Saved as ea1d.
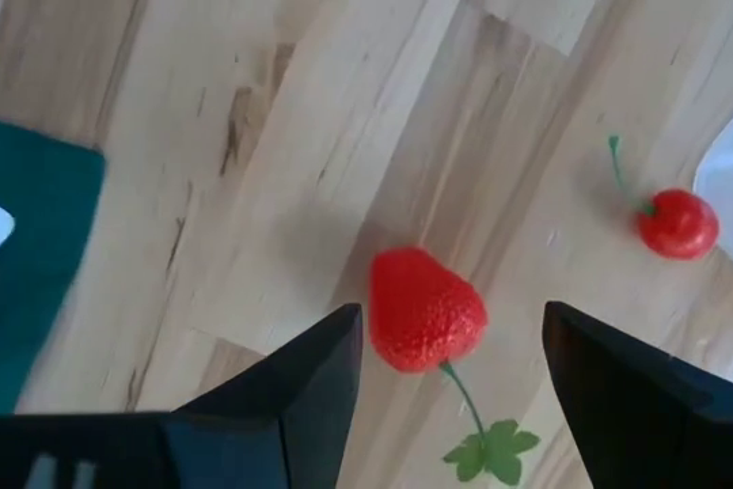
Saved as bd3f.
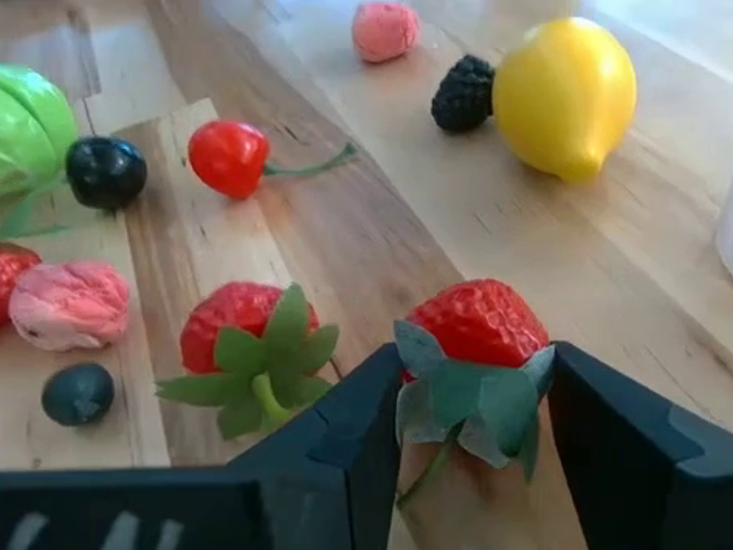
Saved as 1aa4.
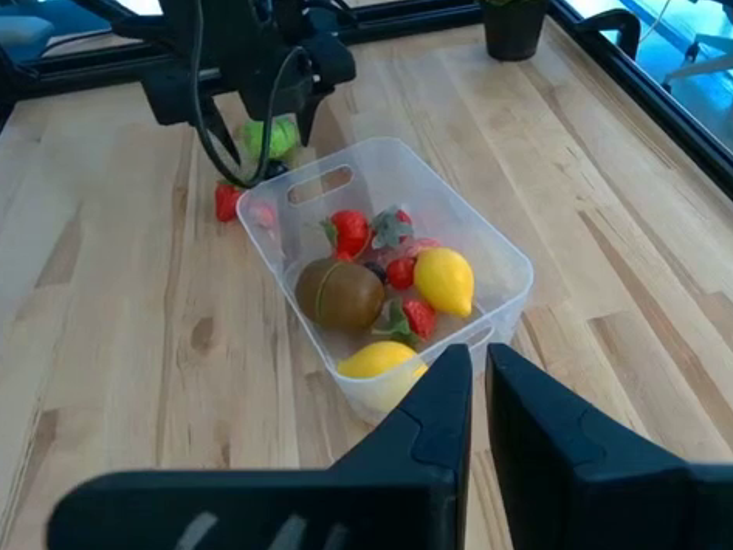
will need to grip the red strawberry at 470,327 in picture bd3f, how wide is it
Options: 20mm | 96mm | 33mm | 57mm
20mm
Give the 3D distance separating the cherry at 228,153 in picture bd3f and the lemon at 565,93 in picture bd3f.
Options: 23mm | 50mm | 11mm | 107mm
107mm
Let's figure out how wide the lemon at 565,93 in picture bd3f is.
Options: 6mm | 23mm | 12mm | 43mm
43mm
